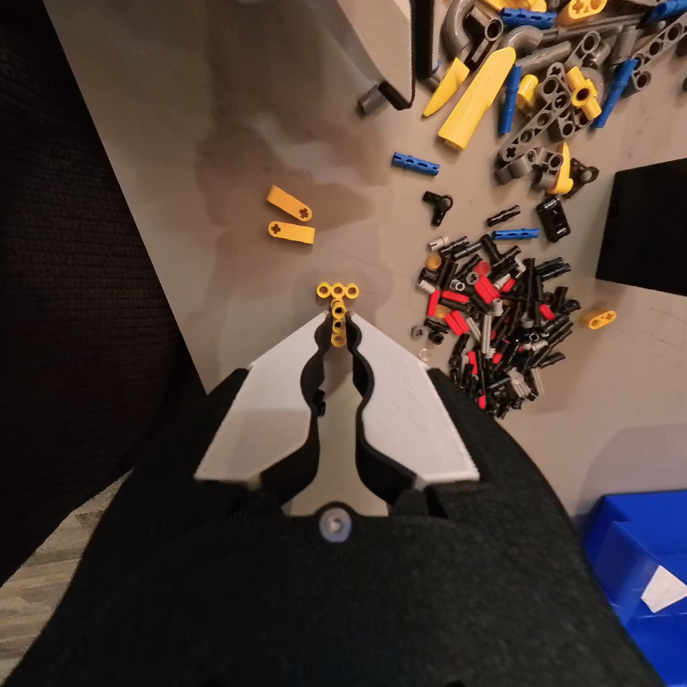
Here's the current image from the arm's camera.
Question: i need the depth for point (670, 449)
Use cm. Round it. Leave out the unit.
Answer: 23

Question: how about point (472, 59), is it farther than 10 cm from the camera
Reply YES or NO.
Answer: YES

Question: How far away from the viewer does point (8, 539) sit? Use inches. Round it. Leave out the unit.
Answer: 6

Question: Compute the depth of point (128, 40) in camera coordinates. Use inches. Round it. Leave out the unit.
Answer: 5

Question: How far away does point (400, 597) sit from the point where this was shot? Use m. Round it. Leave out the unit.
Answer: 0.04

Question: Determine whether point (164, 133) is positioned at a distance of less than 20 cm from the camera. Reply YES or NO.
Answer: YES

